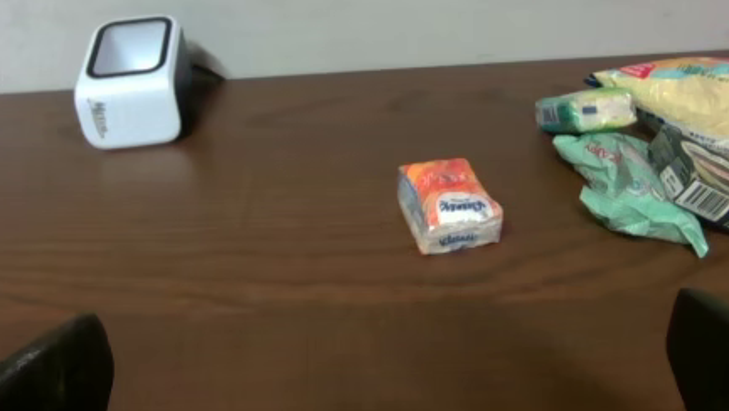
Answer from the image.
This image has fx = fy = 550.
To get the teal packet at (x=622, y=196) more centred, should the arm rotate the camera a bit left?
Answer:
no
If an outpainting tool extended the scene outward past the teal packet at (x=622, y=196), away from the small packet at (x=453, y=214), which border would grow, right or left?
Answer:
right
